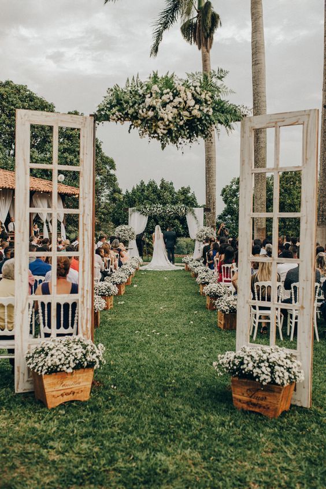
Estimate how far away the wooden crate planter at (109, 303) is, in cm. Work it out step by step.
Edges: (108, 296), (108, 310)
Real size ≈ 30.1 cm
Size in pixels = 310 − 296 = 14 px
Focal length ≈ 420 px
Distance from the camera = focal length × real size / size in pixels = 420 × 30.1 / 14 = 903.0 cm
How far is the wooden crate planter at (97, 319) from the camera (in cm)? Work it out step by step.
Edges: (97, 311), (97, 328)
Real size ≈ 29.4 cm
Size in pixels = 328 − 311 = 17 px
Distance from the camera = focal length × real size / size in pixels = 420 × 29.4 / 17 = 726.4 cm
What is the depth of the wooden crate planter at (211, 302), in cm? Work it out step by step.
Edges: (209, 296), (209, 310)
Real size ≈ 29.5 cm
Size in pixels = 310 − 296 = 14 px
Distance from the camera = focal length × real size / size in pixels = 420 × 29.5 / 14 = 885.0 cm
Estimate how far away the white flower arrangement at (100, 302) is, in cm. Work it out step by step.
Edges: (94, 294), (94, 312)
Real size ≈ 32.5 cm
Size in pixels = 312 − 294 = 18 px
Distance from the camera = focal length × real size / size in pixels = 420 × 32.5 / 18 = 758.3 cm
